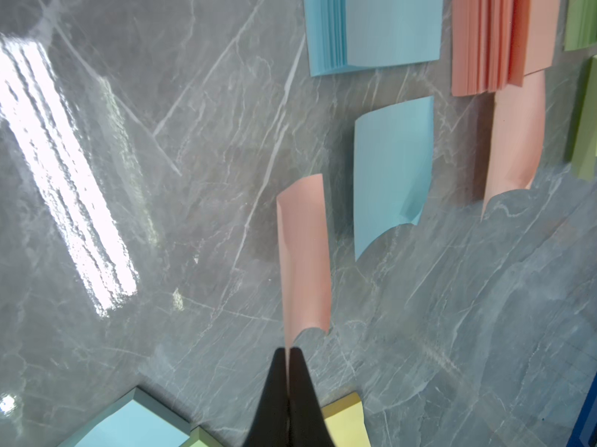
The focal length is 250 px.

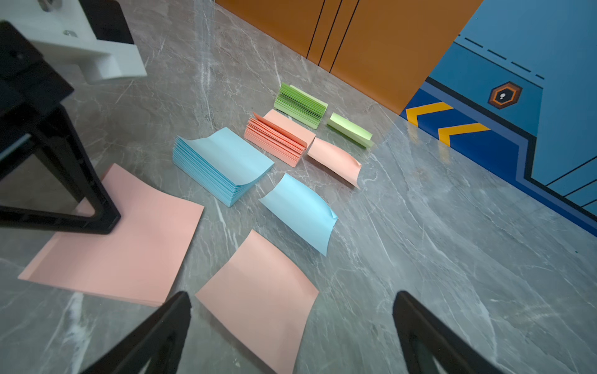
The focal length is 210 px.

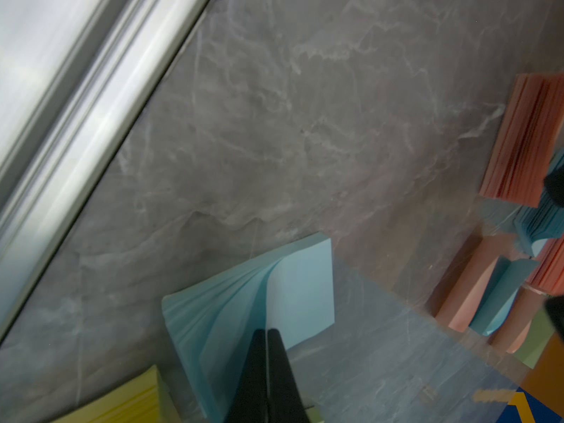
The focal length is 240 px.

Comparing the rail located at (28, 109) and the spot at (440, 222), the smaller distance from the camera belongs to the rail located at (28, 109).
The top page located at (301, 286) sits 12 centimeters from the camera.
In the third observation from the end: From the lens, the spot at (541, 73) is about 18 centimeters away.
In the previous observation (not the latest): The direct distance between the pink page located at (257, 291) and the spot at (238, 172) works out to 11 centimeters.
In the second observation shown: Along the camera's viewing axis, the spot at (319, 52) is 53 centimeters out.
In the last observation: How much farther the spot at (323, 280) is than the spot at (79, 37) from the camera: 7 centimeters.
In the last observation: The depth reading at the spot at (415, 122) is 13 centimeters.
